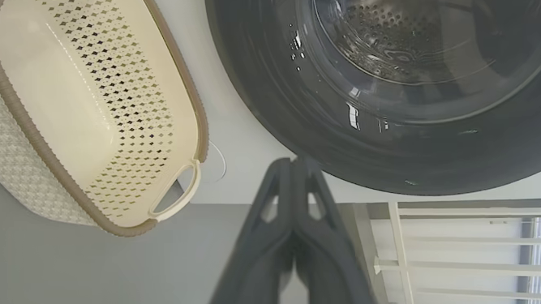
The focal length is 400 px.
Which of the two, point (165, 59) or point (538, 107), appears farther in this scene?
point (165, 59)

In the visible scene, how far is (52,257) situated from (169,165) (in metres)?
0.170

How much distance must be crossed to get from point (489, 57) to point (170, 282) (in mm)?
608

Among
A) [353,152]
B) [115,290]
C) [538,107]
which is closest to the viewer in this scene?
[538,107]

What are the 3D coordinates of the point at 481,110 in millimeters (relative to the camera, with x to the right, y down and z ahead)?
(238, -45, 428)

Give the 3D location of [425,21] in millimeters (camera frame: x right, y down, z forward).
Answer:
(175, -146, 422)

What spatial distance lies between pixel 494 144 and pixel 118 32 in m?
0.459

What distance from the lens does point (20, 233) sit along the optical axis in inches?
18.74

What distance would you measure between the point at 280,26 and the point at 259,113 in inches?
4.18

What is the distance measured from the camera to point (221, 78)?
1.658 feet

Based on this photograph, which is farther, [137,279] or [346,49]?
[137,279]

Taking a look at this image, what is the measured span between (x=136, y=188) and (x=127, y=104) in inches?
4.50

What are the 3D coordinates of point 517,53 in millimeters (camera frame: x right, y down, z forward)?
(262, -103, 391)

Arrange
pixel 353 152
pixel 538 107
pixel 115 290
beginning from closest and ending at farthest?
1. pixel 538 107
2. pixel 353 152
3. pixel 115 290

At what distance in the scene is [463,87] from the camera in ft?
1.433

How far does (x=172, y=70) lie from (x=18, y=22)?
0.179 m

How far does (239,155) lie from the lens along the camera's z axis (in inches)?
22.98

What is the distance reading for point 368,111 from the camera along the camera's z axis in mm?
487

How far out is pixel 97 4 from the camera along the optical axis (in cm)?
45.5

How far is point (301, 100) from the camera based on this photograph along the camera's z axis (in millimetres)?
464

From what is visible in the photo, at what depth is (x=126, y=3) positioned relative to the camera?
0.453 meters

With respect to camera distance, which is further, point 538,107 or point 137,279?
point 137,279

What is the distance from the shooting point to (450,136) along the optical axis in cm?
44.7
